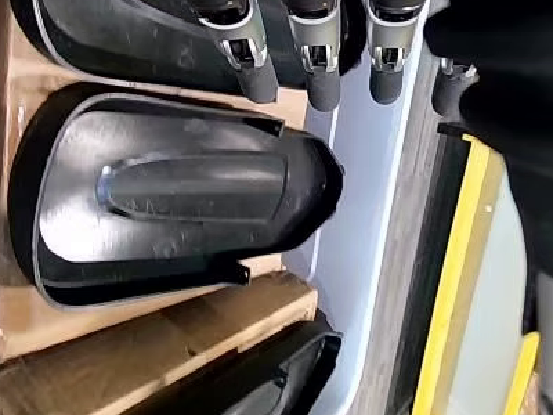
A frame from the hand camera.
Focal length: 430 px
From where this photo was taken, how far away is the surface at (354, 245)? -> 45 cm.
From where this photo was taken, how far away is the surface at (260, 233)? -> 39 cm.
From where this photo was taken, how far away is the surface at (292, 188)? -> 40 cm.
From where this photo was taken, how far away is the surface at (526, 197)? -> 6 cm.
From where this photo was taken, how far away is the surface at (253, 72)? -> 16 cm.
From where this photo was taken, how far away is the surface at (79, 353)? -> 32 cm.
